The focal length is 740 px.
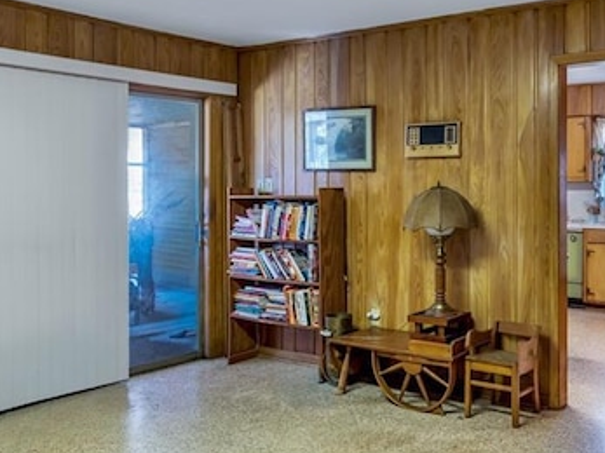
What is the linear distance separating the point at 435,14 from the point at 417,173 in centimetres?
99

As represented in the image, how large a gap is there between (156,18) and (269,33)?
827mm

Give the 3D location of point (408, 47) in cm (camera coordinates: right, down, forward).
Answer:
(69, -116, 479)

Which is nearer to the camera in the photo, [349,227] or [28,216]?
[28,216]

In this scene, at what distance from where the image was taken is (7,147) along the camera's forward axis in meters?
4.21

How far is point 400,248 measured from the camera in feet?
16.0

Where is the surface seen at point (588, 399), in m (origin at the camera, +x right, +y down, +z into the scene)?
(1.72, 1.04, 4.38)

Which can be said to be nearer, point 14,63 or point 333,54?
point 14,63

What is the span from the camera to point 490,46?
14.5 ft

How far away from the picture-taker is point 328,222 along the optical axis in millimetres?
4986

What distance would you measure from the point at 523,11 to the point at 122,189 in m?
2.73

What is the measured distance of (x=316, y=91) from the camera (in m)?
5.26

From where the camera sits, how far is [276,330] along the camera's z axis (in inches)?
220

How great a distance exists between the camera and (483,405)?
168 inches

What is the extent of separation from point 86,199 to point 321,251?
1.54 m

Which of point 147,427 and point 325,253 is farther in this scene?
point 325,253

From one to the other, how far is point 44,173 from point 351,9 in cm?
207

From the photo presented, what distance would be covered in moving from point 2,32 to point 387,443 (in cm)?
308

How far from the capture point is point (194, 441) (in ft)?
12.2

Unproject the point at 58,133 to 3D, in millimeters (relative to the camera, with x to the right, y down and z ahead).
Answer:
(-1462, -559, 4470)

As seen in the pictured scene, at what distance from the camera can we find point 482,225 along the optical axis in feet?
14.7
